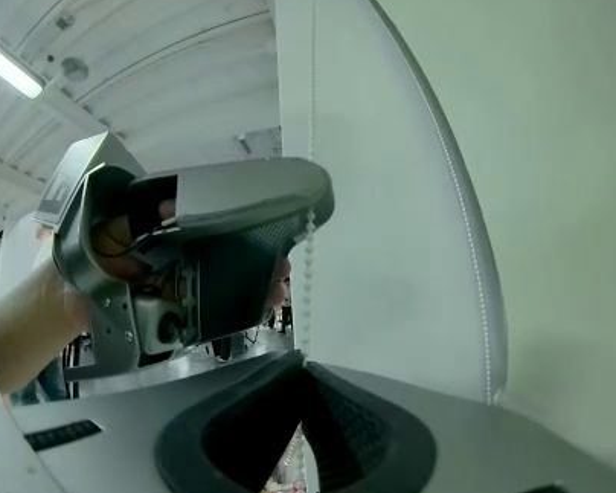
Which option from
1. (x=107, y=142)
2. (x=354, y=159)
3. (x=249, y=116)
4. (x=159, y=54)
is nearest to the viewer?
(x=107, y=142)

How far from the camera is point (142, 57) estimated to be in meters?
1.080

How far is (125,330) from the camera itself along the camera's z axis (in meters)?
0.095

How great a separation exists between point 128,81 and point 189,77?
0.486 meters

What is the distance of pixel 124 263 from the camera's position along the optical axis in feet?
0.347

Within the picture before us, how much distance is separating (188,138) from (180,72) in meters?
0.550

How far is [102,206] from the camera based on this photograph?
10.3cm

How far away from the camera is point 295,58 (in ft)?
1.100

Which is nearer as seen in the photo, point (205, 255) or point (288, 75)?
point (205, 255)

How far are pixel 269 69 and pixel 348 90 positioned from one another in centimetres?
155.0

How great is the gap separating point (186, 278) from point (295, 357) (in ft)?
0.271

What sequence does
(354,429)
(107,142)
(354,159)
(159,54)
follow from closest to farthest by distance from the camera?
(354,429) < (107,142) < (354,159) < (159,54)

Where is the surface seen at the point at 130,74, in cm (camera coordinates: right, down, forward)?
(-127.5, -125.1, 117.1)

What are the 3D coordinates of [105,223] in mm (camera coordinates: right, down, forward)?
(-113, -13, 104)

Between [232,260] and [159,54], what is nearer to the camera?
[232,260]

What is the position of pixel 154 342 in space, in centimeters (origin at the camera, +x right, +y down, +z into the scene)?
(-7.9, 5.0, 10.1)

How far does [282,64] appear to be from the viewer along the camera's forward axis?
334 mm

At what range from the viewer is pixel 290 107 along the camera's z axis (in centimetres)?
30.6

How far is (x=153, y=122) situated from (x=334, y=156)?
222.8 cm

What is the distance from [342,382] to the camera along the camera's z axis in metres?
0.086

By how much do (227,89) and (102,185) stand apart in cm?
192.0

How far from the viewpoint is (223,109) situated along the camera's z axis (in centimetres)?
165.0

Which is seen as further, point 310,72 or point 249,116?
point 249,116
